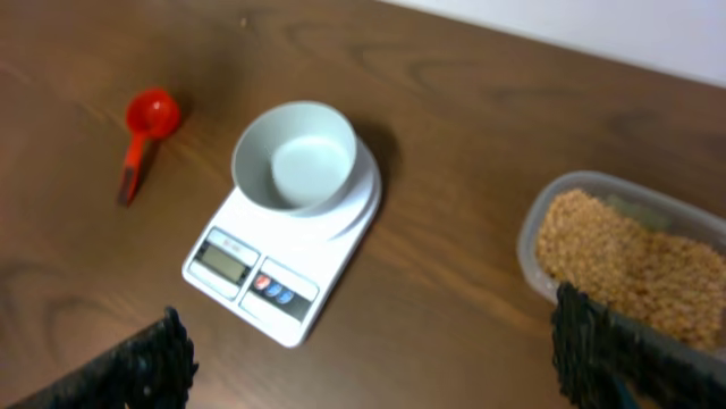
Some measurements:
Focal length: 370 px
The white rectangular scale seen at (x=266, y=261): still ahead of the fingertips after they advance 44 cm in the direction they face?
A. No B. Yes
A
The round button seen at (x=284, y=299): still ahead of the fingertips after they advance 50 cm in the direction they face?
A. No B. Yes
A
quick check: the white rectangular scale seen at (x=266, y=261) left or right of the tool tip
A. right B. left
B
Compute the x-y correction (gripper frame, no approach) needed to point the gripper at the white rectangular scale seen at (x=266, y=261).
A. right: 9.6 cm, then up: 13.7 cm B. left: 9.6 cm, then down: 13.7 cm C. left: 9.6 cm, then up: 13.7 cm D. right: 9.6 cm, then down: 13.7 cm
B
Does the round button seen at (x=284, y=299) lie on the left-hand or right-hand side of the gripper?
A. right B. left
B
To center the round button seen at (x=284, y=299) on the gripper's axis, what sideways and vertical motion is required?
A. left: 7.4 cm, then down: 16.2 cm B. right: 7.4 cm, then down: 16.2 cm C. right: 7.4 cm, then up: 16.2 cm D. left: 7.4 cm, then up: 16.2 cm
A
